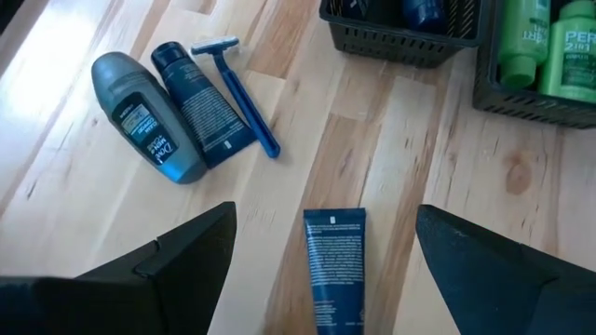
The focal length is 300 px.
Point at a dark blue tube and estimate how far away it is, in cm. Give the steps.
Position in the image: (333, 226)
Opposite edges: (310, 271), (363, 271)
Span in the image = 363 − 310 = 53 px
Real span ≈ 3.5 cm
Distance = focal length × real span / span in the image = 300 × 3.5 / 53 = 19.8 cm
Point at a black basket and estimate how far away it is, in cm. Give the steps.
Position in the image: (377, 37)
Opposite edges: (331, 33), (483, 33)
Span in the image = 483 − 331 = 152 px
Real span ≈ 10.4 cm
Distance = focal length × real span / span in the image = 300 × 10.4 / 152 = 20.5 cm
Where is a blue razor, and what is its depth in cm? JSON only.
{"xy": [211, 46], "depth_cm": 25.0}
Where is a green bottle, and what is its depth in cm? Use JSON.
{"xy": [568, 82], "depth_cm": 21.9}
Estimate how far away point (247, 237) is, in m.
0.225
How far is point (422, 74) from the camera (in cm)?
25.5
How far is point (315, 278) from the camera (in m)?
0.201
